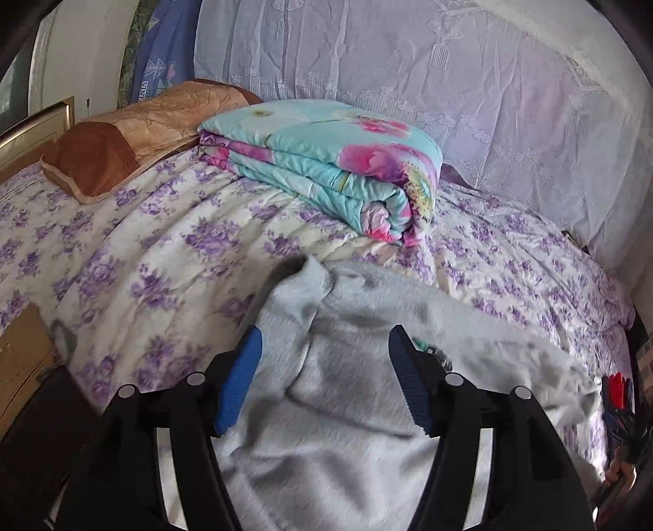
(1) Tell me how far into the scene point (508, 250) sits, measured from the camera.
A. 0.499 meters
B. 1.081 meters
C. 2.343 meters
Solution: A. 0.499 meters
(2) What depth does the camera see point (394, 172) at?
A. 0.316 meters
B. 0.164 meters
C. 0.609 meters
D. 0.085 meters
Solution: A. 0.316 meters
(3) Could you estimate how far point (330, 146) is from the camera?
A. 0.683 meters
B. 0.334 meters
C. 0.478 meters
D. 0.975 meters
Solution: B. 0.334 meters
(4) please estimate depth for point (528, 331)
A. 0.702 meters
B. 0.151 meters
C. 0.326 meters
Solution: C. 0.326 meters
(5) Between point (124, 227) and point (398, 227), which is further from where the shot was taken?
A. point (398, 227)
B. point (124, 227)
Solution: A. point (398, 227)
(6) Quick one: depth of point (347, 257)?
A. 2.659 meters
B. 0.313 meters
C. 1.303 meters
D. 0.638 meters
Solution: B. 0.313 meters
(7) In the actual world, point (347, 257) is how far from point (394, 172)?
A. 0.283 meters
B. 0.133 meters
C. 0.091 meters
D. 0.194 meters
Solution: B. 0.133 meters
